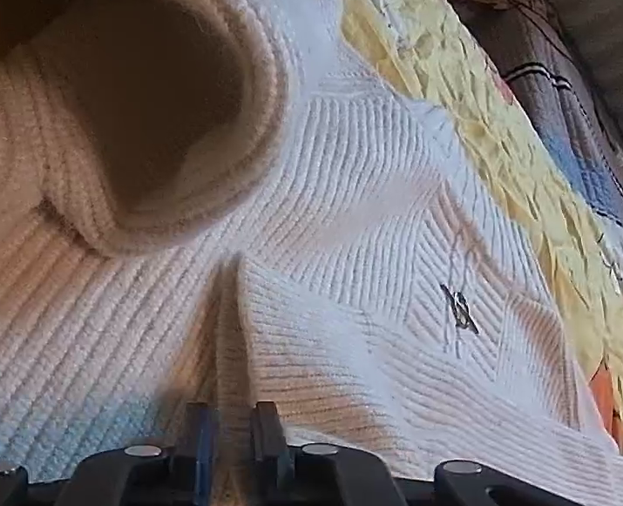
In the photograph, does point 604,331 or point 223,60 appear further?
point 604,331

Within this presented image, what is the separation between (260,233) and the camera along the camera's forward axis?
8.30 inches

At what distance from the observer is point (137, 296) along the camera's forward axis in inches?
6.30

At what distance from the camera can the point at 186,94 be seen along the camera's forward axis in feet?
0.516

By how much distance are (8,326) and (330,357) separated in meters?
0.091

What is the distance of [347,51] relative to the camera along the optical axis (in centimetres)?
33.0

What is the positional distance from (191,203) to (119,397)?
0.049 meters

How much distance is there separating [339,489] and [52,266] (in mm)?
89

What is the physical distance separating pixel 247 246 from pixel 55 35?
0.279 ft

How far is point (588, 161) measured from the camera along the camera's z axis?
92.1cm

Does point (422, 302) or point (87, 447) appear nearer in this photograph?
point (87, 447)

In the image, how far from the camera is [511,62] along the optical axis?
105.7cm

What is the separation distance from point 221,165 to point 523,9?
1.195 metres

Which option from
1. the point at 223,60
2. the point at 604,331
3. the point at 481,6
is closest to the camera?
the point at 223,60

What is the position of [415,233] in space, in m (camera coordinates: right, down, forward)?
(0.051, -0.009, 0.316)

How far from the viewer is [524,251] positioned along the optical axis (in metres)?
0.412

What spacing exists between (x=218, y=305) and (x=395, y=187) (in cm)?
14.5

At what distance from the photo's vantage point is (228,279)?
0.597 ft

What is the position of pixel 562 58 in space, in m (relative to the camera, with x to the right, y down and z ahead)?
(0.462, -0.349, 1.090)

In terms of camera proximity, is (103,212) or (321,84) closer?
(103,212)

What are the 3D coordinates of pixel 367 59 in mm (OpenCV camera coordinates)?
(33, -108, 355)

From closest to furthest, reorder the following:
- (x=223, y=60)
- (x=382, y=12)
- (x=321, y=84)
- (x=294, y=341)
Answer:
(x=223, y=60), (x=294, y=341), (x=321, y=84), (x=382, y=12)

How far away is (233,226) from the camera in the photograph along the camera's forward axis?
194mm
